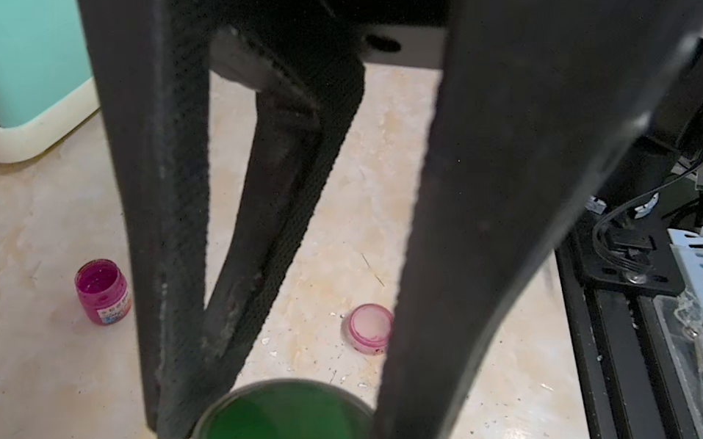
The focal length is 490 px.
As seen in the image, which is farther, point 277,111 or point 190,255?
point 277,111

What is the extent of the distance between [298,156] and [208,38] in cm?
3.9

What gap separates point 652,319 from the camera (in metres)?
0.386

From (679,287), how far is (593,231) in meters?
0.067

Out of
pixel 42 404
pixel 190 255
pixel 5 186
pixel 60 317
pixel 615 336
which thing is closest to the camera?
pixel 190 255

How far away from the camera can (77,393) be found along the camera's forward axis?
29.1 cm

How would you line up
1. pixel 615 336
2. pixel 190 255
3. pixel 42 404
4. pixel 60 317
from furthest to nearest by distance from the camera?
pixel 615 336 → pixel 60 317 → pixel 42 404 → pixel 190 255

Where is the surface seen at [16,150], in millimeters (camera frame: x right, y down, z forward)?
(-305, -58, 412)

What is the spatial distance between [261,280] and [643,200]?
0.398m

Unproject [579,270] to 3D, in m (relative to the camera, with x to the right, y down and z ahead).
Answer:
(0.171, 0.039, 0.409)

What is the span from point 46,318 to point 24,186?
0.497 feet

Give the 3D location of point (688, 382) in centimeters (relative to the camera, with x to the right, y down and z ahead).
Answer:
(21.6, 10.2, 35.0)

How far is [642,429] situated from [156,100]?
359 millimetres

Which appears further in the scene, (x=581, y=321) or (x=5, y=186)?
(x=5, y=186)

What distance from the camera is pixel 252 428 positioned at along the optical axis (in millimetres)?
78

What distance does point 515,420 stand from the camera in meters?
0.317

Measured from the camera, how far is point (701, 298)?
402 millimetres

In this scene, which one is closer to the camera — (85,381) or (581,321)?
(85,381)

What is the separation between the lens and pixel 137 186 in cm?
6.8

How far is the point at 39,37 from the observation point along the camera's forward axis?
0.410m

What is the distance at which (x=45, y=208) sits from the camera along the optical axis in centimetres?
39.7

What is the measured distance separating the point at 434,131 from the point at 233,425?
2.19 inches

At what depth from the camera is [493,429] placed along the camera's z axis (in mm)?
312
